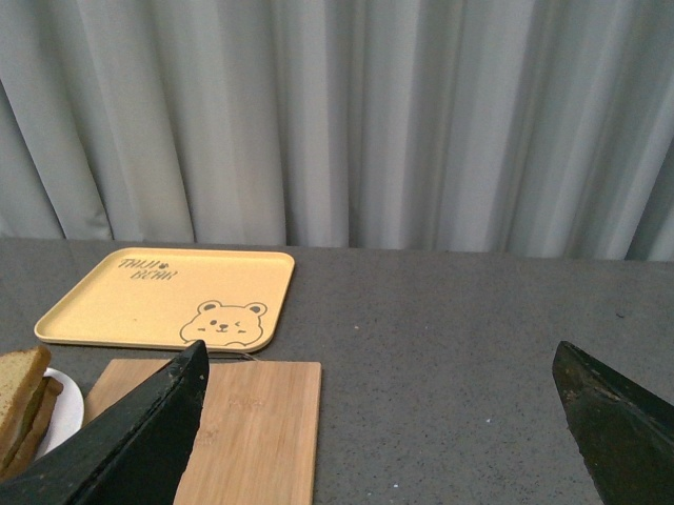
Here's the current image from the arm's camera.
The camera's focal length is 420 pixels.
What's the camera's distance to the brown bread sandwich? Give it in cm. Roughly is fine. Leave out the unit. 36
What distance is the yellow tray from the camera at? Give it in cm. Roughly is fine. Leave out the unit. 60
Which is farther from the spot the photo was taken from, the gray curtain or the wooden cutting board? gray curtain
